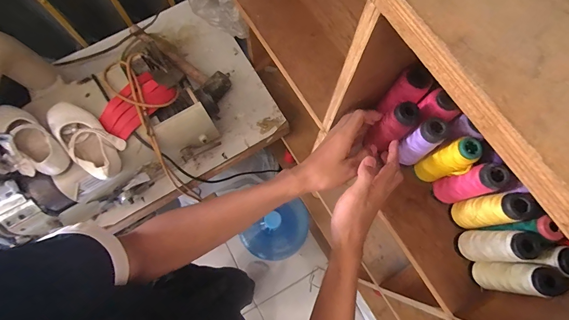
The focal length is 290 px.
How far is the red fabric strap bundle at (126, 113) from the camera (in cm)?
63.3
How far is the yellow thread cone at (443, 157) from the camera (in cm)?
40.9
